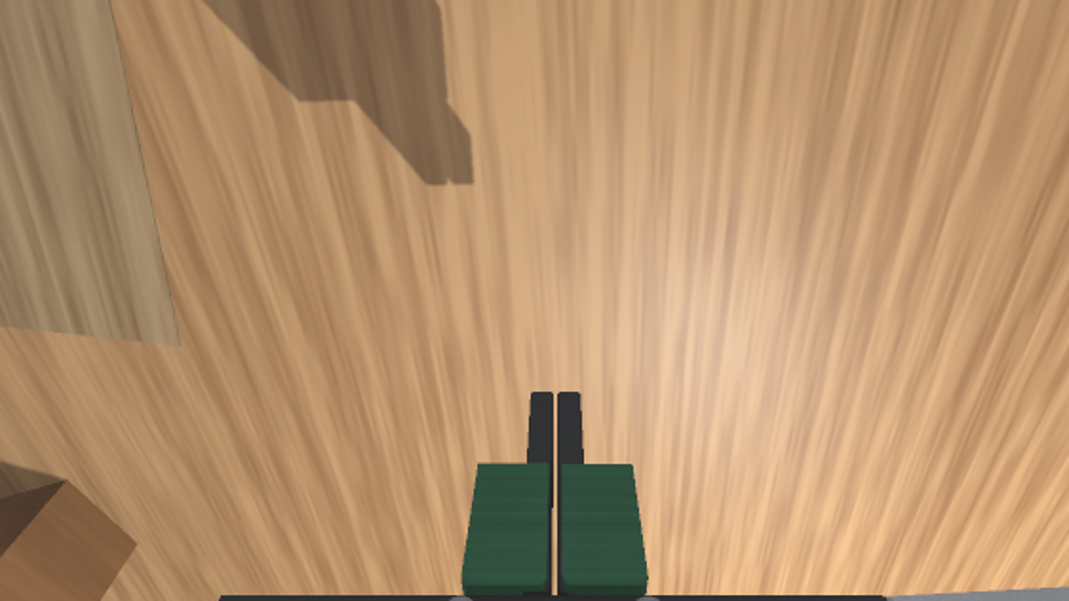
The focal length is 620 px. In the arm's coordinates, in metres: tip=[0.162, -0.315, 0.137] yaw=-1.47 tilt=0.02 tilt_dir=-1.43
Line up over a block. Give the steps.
Block: pixel (33, 569)
Spot straight below the gripper: (551, 298)
Gap right in the picture ≈ -0.206 m
Gap up in the picture ≈ -0.101 m
Picture right, in the arm's axes = (cos(yaw), sin(yaw)) = (cos(-1.47), sin(-1.47)) = (0.101, -0.995)
Picture up, in the arm's axes = (-sin(yaw), cos(yaw)) = (0.995, 0.101)
Move = gap right × picture right + gap up × picture up = -0.206 × (0.101, -0.995) + (-0.101) × (0.995, 0.101) = (-0.121, 0.195) m
Goal = tip + move = (0.162, -0.315) + (-0.121, 0.195) = (0.041, -0.120) m
Distance to move = √((-0.121)² + 0.195²) = 0.229 m
Lined up already (within 0.02 m)? 0.229 ≥ 0.02, so no
